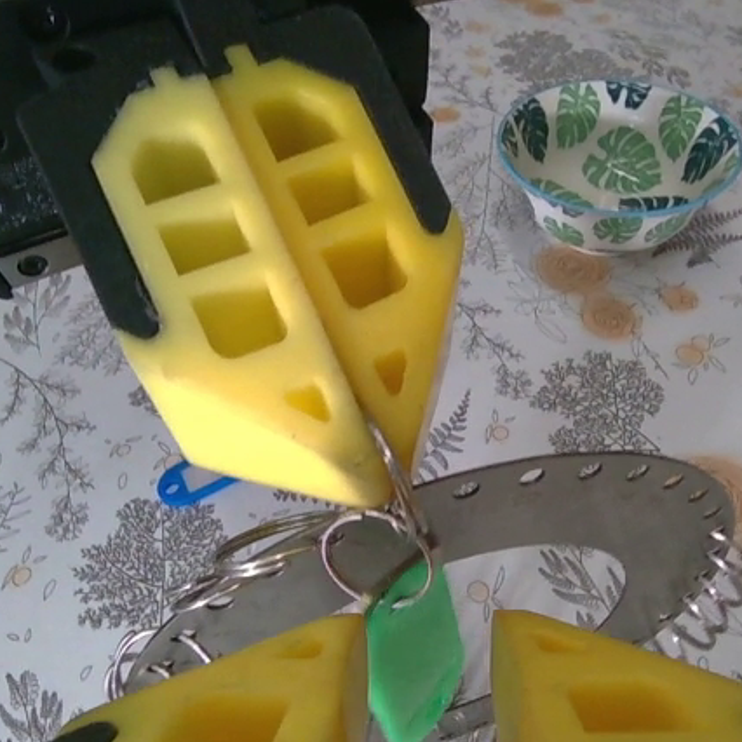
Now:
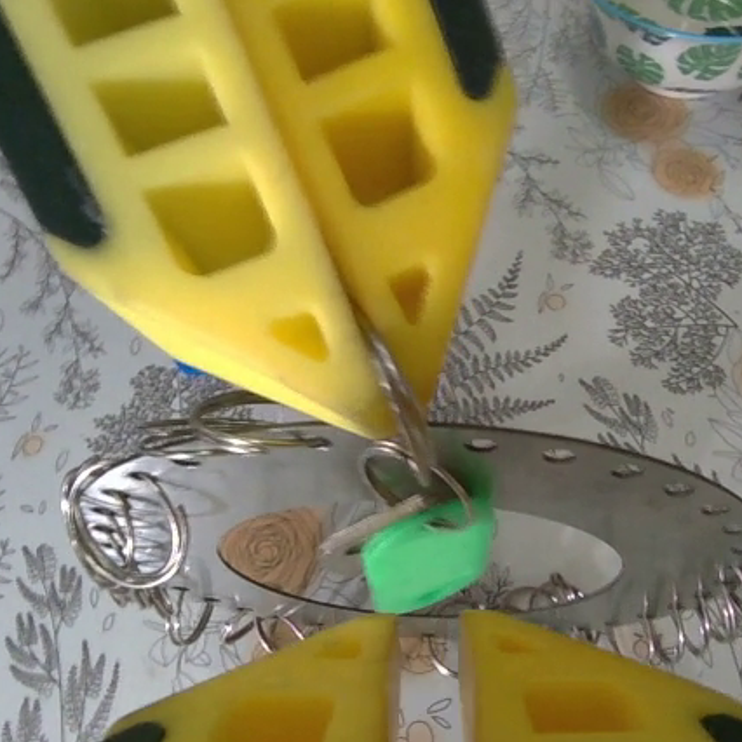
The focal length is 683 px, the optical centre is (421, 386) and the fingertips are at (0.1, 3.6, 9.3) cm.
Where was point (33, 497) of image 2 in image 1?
[20, 625]
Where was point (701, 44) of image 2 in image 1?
[609, 217]
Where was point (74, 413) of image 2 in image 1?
[62, 544]
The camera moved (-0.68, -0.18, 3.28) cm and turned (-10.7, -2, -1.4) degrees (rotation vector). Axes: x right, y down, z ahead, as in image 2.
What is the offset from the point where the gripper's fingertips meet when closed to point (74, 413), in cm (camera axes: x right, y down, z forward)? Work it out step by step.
Same point in image 1: (62, 544)
Lens distortion: small
Corrected for the turn = (62, 544) rotated by (10.7, 2, 1.4) degrees = (98, 404)
Disparity in x = 98 - 74 = 24 px
Pixels from centre = 98 - 421 = -323 px
Depth = (focal length · move right - pixels from centre · move ahead) / disparity = (683 · (-0.68) - (-323) · 3.28) / 24 = (-464.44 - (-1059.44)) / 24 = 595 / 24 = 24.8 cm
Right of the camera = (x - centre x) · depth / focal length = (74 - 421) · 24.8 / 683 = -12.6 cm
Down from the camera = (y - centre y) · depth / focal length = (413 - 386) · 24.8 / 683 = 1.0 cm
From the fingertips = (right, down, depth) - fingertips = (-12.6, 1.0, 24.8) - (0.1, 3.6, 9.3) = (-12.7, -2.6, 15.5) cm
If I closed now, would that point be between the fingertips? no
